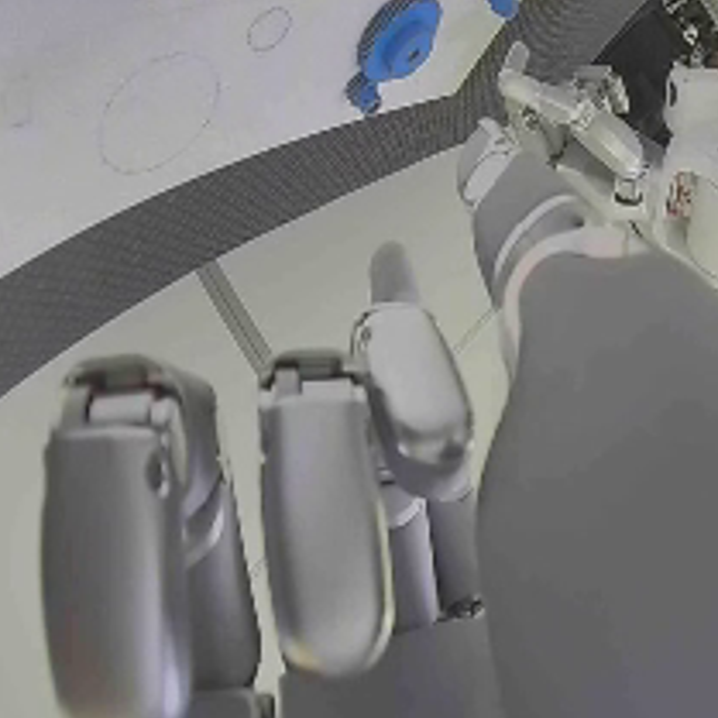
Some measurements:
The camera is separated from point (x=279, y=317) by 1.191 metres.
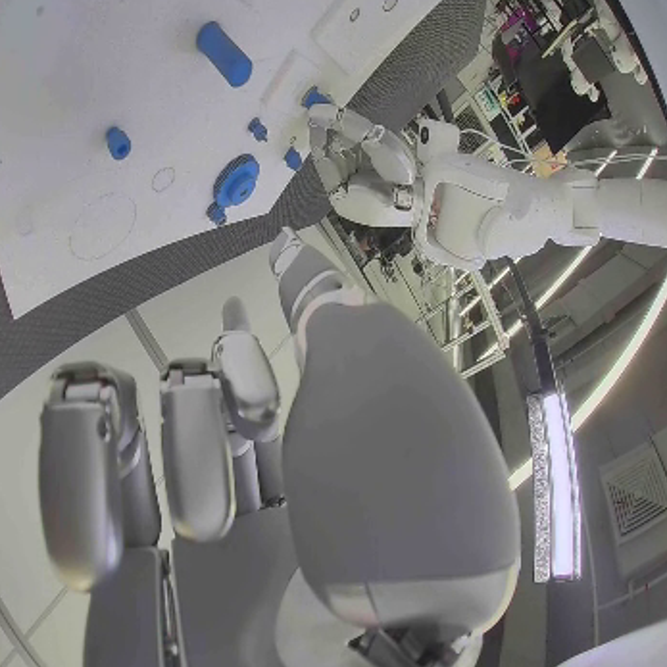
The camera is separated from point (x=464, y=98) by 2.303 metres.
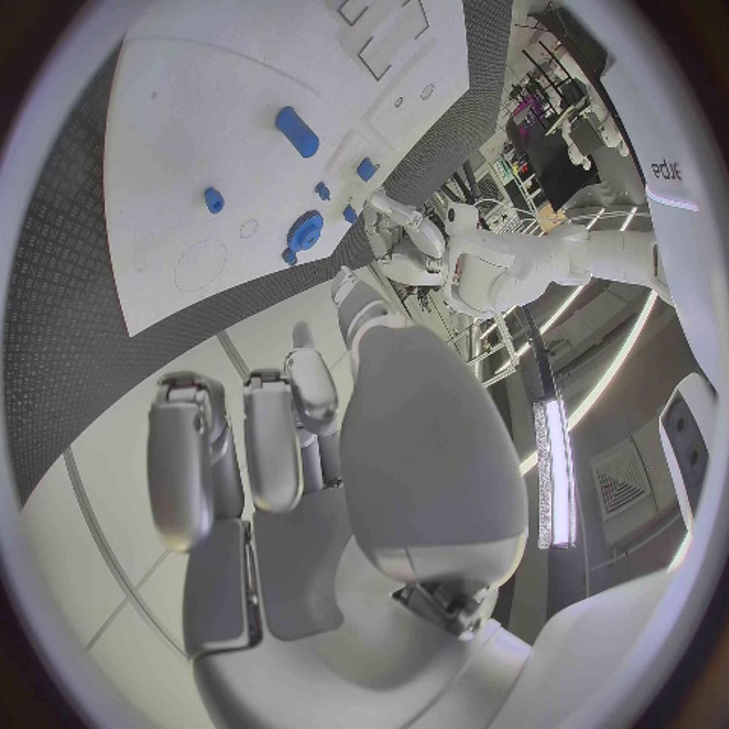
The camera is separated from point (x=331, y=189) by 0.247 metres.
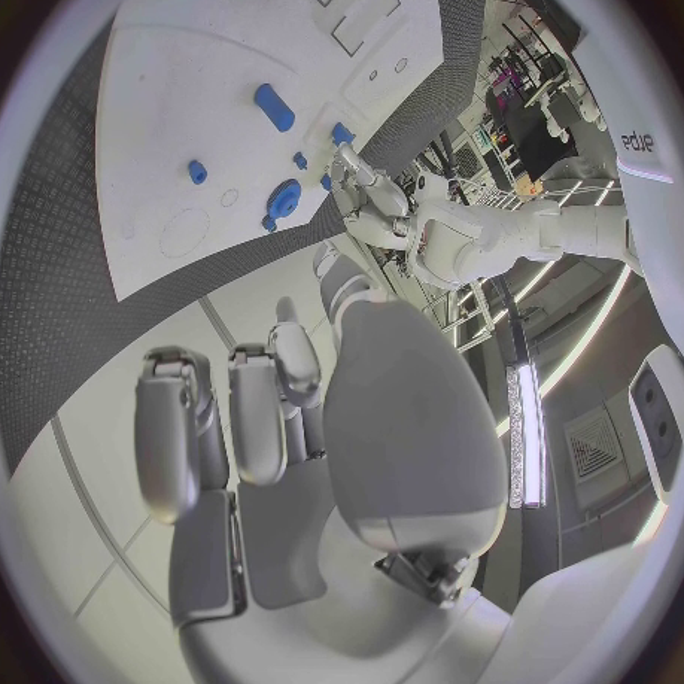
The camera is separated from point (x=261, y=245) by 0.363 metres.
